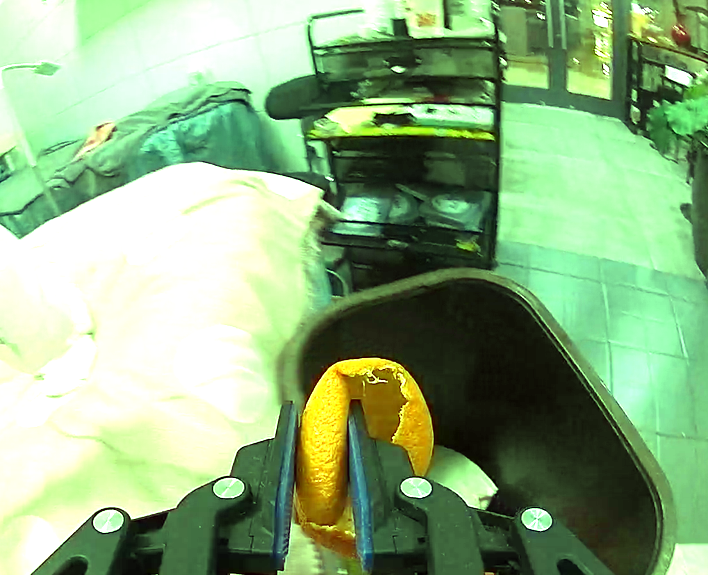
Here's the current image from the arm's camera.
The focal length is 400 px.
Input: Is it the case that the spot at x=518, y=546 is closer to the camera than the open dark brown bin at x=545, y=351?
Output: Yes
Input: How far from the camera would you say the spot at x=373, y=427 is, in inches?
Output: 4.6 in
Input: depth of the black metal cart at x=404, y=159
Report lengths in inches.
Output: 31.0 in
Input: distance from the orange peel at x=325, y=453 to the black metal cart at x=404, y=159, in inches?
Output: 30.2 in
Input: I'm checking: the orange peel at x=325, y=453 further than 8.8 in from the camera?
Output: No
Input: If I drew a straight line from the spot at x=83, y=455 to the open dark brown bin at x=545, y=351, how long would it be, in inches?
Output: 12.9 in
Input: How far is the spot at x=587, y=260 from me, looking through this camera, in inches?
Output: 54.5 in
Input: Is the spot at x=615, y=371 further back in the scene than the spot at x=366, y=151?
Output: Yes
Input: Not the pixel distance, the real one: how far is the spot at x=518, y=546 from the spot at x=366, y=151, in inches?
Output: 32.3 in
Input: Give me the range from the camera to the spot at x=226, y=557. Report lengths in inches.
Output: 2.3 in
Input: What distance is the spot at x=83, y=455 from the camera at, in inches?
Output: 6.4 in
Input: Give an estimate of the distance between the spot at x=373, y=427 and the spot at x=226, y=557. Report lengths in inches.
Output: 2.6 in
